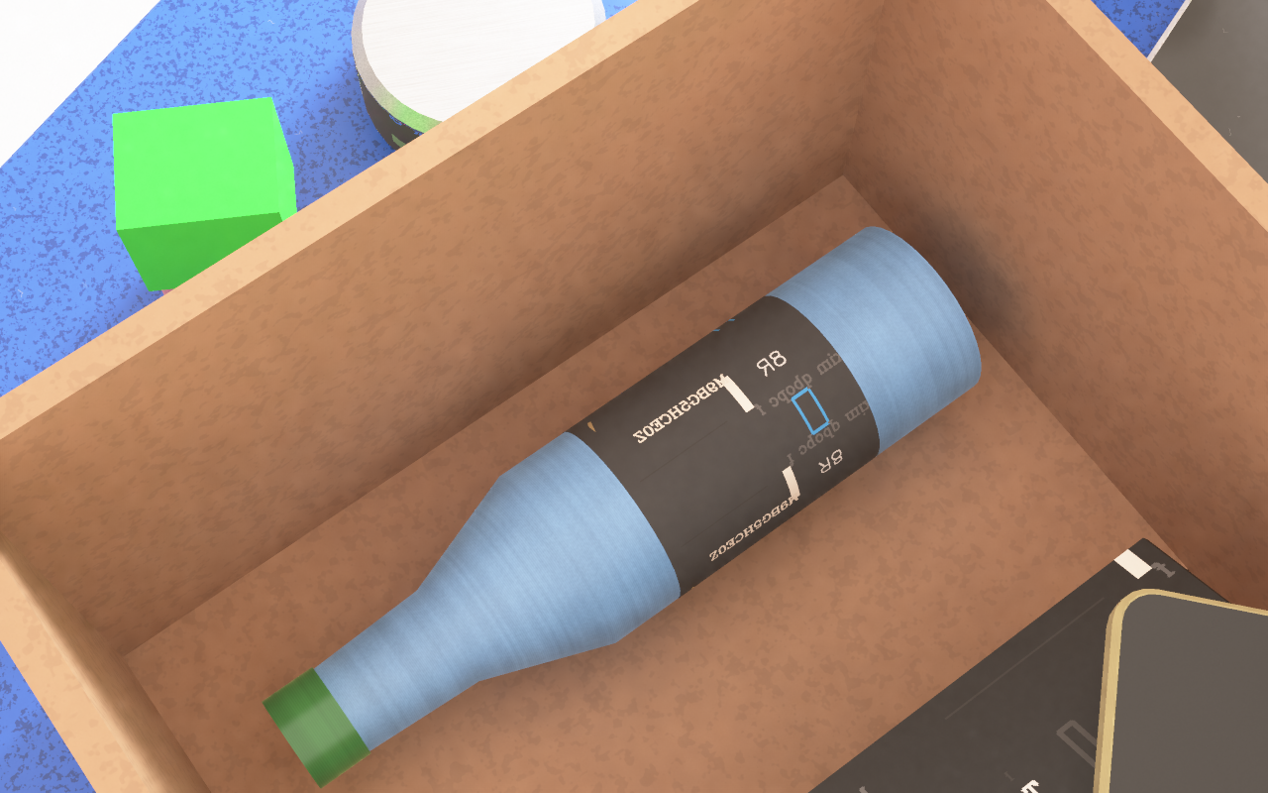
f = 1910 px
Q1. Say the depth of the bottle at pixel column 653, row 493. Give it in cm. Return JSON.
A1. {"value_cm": 54.1}

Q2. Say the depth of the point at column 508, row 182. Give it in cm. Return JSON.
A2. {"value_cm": 48.9}

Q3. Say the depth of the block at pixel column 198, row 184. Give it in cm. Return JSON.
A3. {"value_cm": 55.5}

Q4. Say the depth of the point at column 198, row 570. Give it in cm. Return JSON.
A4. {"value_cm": 56.5}

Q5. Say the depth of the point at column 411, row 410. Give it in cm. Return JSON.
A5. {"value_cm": 57.0}

